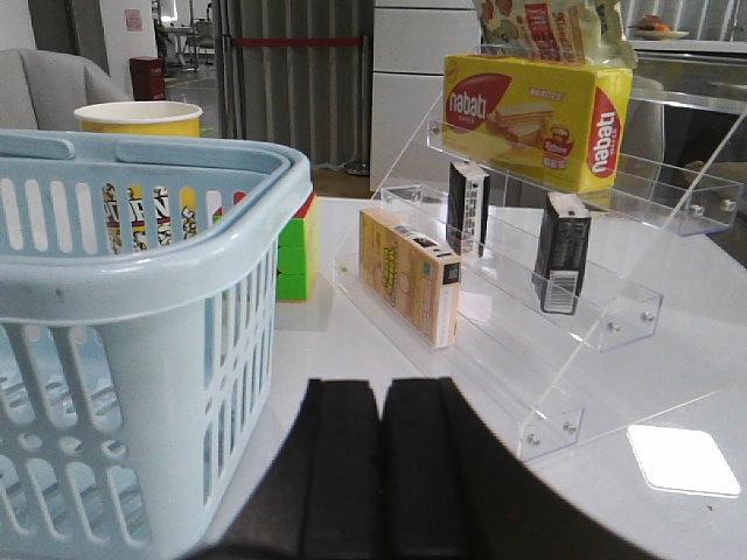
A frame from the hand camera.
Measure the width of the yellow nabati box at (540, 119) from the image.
9.1 cm
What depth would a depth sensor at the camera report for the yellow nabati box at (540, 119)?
46.1 cm
